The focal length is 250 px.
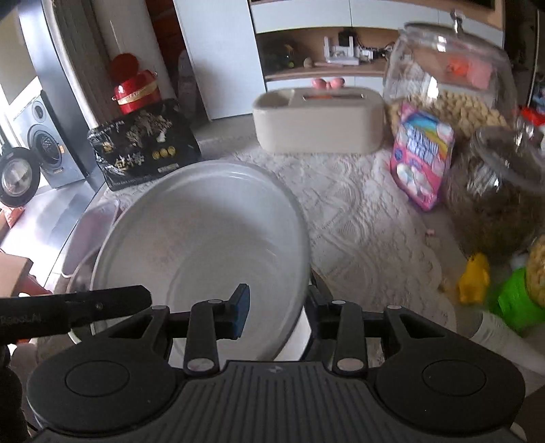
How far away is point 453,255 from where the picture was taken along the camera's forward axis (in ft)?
0.91

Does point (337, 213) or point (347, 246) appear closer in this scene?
point (347, 246)

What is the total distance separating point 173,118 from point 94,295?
0.40 meters

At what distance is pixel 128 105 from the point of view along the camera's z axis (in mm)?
1153

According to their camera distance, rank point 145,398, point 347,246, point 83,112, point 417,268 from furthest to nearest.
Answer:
point 83,112
point 347,246
point 417,268
point 145,398

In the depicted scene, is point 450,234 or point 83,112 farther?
point 83,112

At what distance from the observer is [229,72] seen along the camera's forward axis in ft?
4.60

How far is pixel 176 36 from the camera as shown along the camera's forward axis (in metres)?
1.29

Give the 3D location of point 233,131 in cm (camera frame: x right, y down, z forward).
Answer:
(-26.7, -62.6, 151.6)

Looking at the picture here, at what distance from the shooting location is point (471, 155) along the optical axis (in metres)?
0.24

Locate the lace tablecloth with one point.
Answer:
(358, 218)

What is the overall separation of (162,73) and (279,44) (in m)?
0.81

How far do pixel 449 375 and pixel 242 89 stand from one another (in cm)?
176.3

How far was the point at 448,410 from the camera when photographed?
3.4 cm

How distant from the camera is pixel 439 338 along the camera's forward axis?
0.06m

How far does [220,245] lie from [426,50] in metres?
0.44

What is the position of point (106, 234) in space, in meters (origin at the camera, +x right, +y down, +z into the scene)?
(-0.334, 0.009, 0.421)

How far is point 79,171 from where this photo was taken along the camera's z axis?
1.49m
